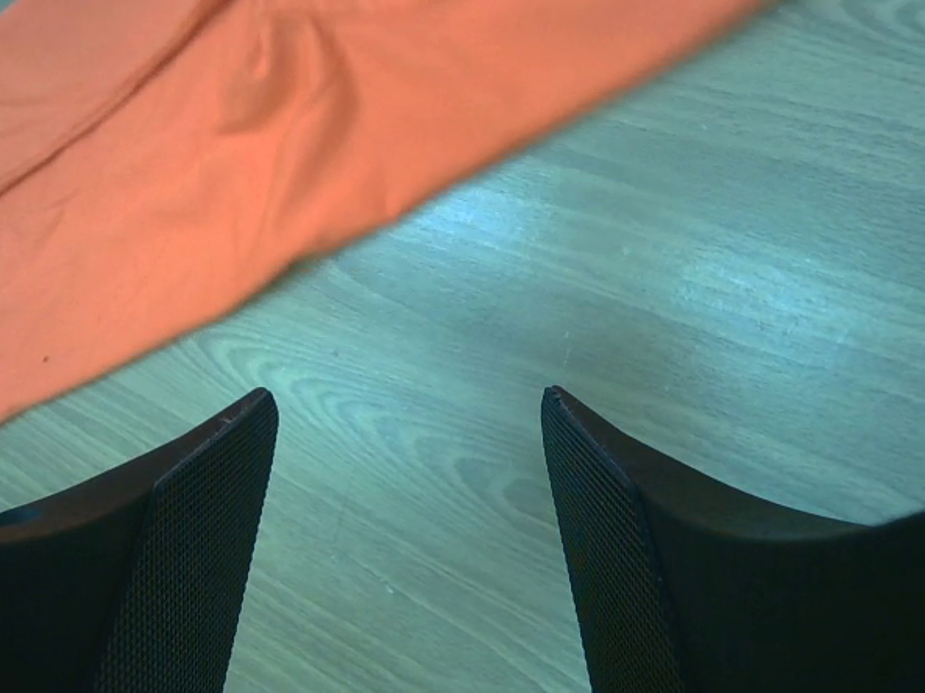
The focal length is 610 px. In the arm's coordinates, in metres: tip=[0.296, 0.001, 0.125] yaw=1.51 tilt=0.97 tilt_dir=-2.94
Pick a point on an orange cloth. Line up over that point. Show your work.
Orange cloth: at (184, 119)
Spot straight below the gripper: (512, 381)
Offset right in the image ≈ -0.167 m
Offset up in the image ≈ 0.133 m
Image right, in the arm's axes = (cos(yaw), sin(yaw)) = (cos(1.51), sin(1.51)) = (0.061, 0.998)
Image up, in the arm's axes = (-sin(yaw), cos(yaw)) = (-0.998, 0.061)
Move = offset right · image right + offset up · image up = -0.167 · (0.061, 0.998) + 0.133 · (-0.998, 0.061) = (-0.143, -0.159) m
New position = tip + move = (0.296, 0.001) + (-0.143, -0.159) = (0.153, -0.158) m
Distance to move = √((-0.143)² + (-0.159)²) = 0.214 m
Already lined up (within 0.02 m)? 0.214 ≥ 0.02, so no
